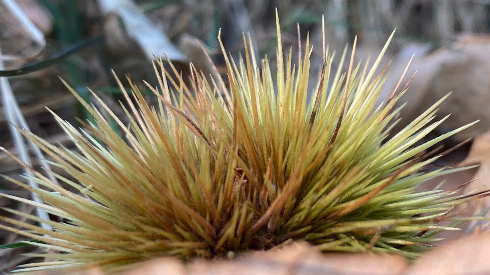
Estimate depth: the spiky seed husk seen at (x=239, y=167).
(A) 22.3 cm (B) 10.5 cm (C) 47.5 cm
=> (B)
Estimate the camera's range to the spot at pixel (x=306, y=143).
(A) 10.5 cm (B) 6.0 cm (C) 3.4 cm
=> (A)
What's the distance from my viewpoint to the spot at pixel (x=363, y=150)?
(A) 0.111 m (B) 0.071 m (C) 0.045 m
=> (A)
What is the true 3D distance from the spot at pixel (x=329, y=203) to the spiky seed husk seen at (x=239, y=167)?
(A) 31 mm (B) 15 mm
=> (B)
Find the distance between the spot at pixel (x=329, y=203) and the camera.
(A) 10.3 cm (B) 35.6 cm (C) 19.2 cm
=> (A)
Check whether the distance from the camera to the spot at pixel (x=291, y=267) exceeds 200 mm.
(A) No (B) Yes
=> (A)
